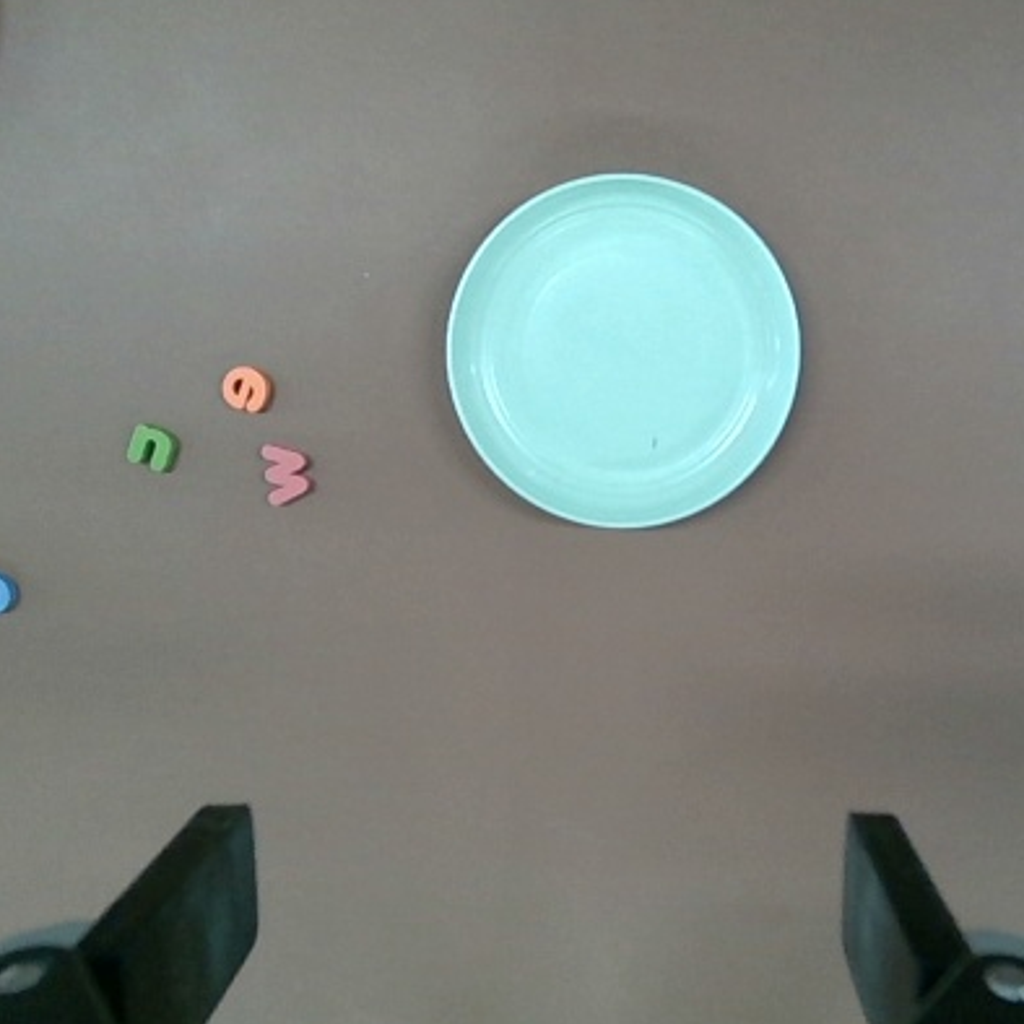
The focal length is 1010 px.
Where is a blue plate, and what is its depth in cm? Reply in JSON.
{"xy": [622, 336], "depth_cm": 58.6}
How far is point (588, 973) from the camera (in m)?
0.65
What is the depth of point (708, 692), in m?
0.62
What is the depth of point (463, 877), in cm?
63.6
